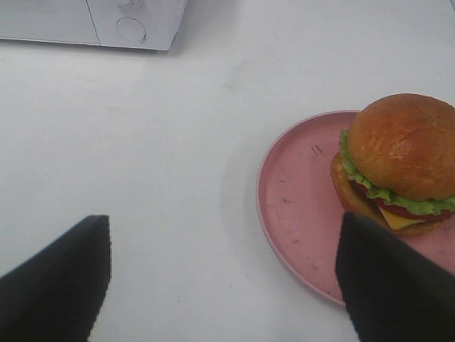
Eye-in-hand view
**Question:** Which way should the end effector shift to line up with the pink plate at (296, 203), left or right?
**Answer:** right

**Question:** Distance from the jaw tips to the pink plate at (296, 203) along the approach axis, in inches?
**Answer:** 9.2

